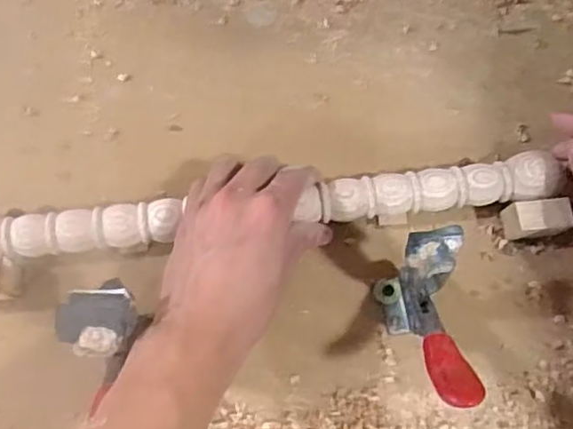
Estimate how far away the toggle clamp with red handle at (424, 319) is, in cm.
39.4
